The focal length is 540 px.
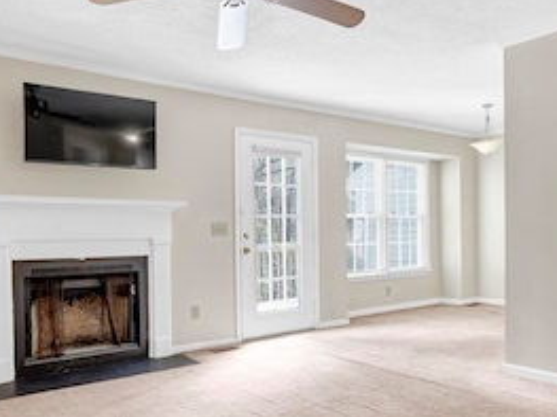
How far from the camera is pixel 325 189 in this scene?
6093 mm

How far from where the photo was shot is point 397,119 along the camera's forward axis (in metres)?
6.79

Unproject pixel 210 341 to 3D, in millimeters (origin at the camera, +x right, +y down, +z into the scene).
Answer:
(-623, 1284, 5124)

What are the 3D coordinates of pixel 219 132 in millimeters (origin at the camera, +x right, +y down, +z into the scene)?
(-548, -716, 5329)

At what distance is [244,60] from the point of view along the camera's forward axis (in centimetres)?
443

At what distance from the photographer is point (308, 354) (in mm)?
4719

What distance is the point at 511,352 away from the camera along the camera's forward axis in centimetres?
382

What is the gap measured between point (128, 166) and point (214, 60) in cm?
114

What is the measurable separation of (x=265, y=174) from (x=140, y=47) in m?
1.99

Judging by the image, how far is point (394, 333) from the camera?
5595 millimetres

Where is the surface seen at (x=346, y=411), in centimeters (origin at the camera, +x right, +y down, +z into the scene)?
(42, 123, 316)

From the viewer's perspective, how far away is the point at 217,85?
520cm

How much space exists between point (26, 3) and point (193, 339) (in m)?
3.01

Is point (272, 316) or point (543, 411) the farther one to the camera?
point (272, 316)

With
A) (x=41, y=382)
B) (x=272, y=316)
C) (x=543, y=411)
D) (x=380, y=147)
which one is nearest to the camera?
(x=543, y=411)

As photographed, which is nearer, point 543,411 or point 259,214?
point 543,411

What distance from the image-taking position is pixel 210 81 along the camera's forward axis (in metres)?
5.06

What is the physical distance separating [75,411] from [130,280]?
1533mm

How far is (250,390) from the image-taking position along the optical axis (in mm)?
3674

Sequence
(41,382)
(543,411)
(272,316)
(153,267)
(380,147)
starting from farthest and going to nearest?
1. (380,147)
2. (272,316)
3. (153,267)
4. (41,382)
5. (543,411)

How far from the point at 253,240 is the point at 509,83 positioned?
2.80 metres

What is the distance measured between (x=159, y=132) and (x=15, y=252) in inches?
62.0

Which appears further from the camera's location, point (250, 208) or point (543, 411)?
point (250, 208)
